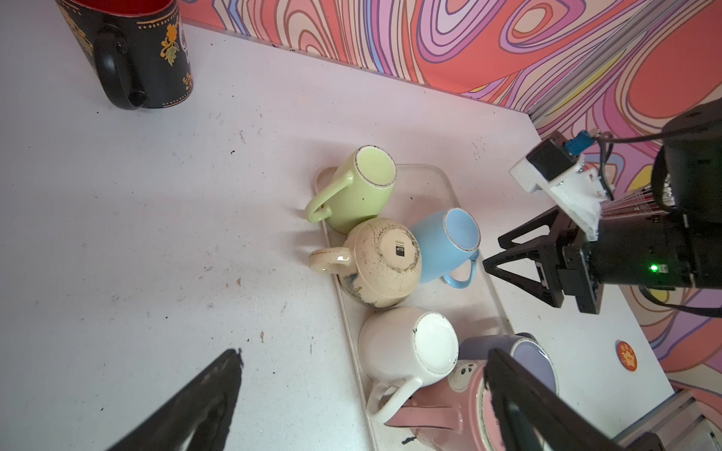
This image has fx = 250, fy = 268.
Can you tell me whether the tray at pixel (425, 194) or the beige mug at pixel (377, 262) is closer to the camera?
The beige mug
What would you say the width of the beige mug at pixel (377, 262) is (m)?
About 0.100m
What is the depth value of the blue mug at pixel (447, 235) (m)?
About 0.302m
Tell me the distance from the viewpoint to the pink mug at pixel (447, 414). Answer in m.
About 0.226m
